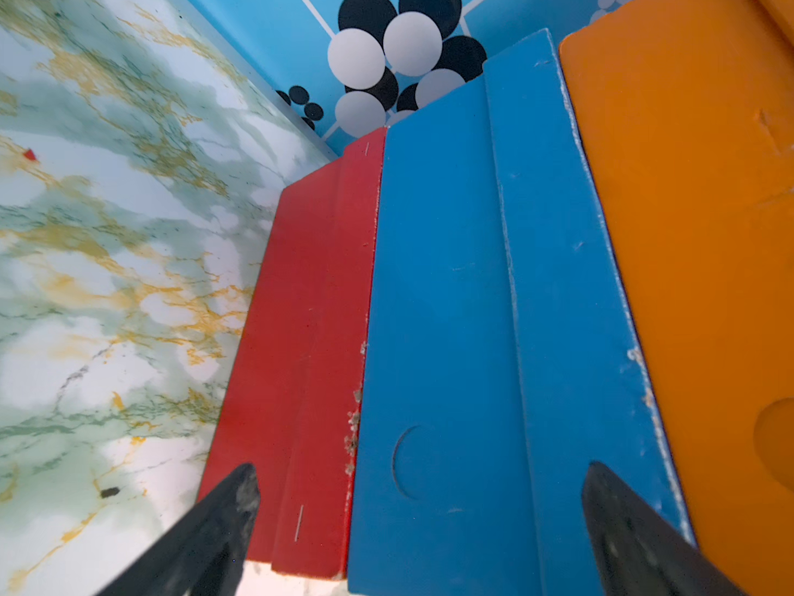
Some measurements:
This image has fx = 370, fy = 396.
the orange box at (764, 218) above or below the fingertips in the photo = Above.
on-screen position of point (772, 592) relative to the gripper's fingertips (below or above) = Below.
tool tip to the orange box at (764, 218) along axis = 0.050 metres.
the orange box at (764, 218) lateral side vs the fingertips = Right.
